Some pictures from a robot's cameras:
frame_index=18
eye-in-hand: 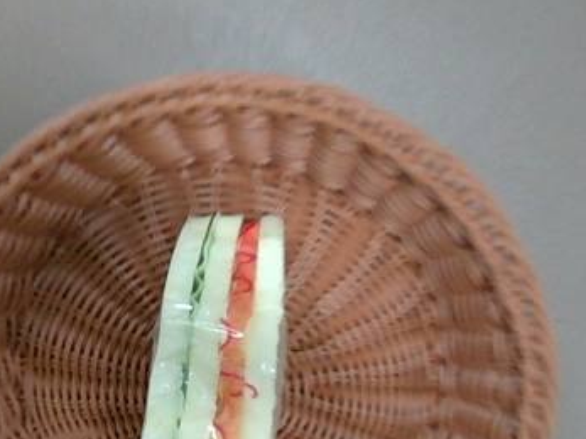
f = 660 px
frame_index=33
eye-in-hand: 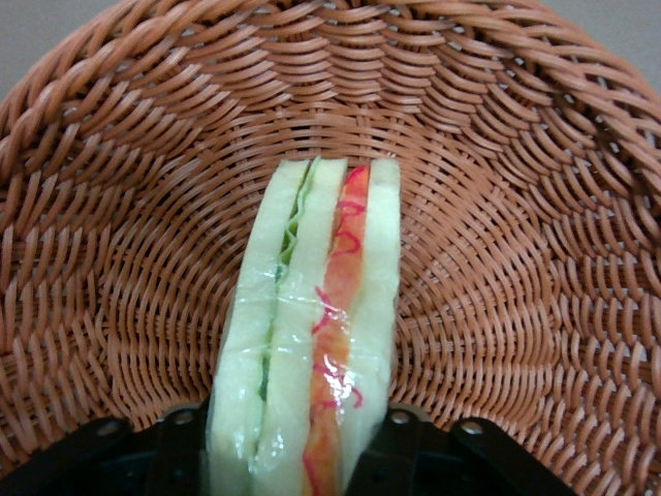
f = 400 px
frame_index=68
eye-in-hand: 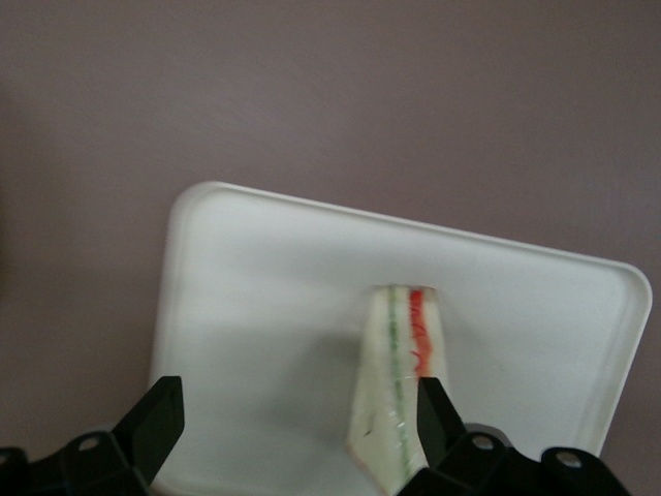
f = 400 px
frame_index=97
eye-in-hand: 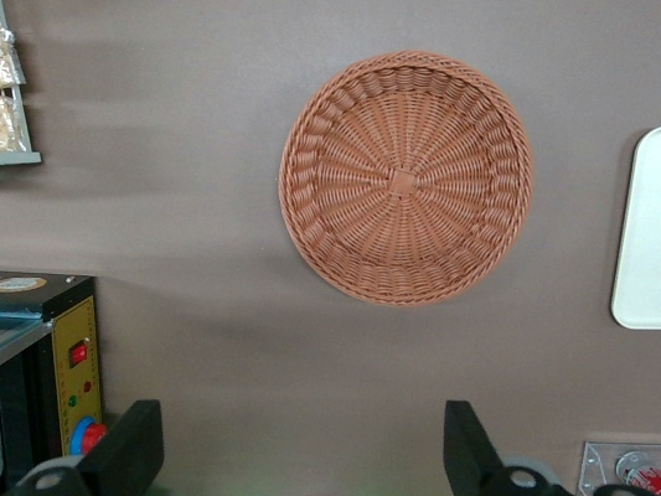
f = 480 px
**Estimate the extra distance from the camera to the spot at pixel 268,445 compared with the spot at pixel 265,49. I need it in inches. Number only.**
4.4

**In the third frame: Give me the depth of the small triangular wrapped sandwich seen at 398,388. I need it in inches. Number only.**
10.3

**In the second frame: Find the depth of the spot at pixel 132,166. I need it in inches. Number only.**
6.4

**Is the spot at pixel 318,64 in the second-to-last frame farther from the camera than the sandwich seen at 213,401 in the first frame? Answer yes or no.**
Yes

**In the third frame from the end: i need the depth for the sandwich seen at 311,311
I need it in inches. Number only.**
4.4

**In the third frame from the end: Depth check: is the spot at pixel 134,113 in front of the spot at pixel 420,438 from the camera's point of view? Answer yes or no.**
No

